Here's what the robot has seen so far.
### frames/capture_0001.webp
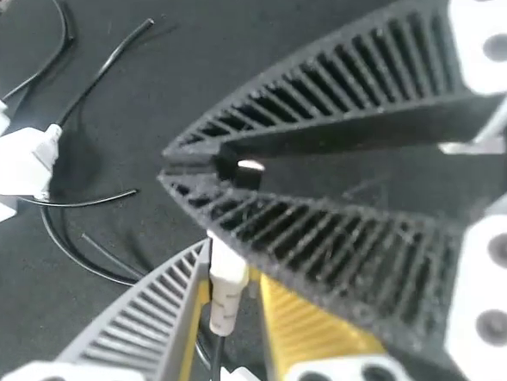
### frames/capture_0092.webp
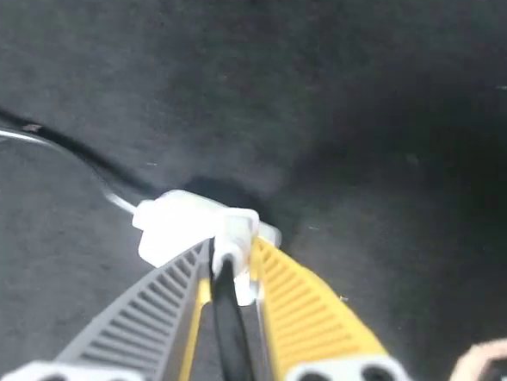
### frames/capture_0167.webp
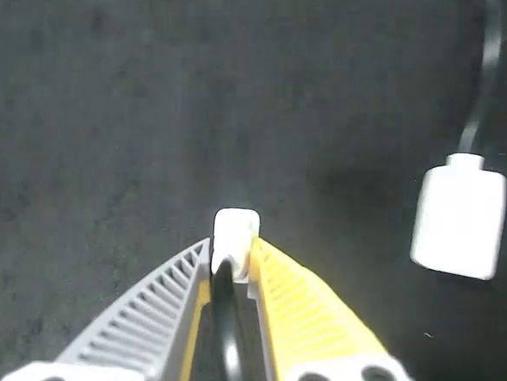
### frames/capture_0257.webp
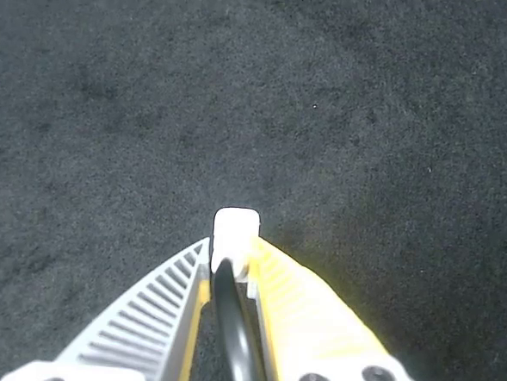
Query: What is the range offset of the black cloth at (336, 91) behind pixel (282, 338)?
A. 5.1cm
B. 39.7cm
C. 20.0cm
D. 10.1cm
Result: D. 10.1cm
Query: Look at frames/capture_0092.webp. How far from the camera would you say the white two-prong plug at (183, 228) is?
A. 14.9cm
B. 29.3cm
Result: A. 14.9cm
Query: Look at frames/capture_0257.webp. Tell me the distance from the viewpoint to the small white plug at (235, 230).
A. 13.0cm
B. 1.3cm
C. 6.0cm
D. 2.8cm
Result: A. 13.0cm
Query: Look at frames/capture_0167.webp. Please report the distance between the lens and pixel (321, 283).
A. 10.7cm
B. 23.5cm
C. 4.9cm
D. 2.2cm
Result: A. 10.7cm
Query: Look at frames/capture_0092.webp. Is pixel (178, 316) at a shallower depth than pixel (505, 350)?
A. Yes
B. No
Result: A. Yes
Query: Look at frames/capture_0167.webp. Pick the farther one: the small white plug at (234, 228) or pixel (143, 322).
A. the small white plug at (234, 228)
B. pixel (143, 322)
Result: A. the small white plug at (234, 228)
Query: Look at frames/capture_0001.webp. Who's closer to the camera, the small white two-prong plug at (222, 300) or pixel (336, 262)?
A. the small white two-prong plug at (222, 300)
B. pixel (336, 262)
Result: B. pixel (336, 262)
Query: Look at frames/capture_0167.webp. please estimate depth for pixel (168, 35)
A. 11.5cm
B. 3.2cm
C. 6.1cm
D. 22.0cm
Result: D. 22.0cm
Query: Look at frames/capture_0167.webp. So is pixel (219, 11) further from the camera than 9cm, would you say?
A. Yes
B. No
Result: A. Yes
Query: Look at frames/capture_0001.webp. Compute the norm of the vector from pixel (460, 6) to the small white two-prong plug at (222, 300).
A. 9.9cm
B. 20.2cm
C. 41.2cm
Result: A. 9.9cm
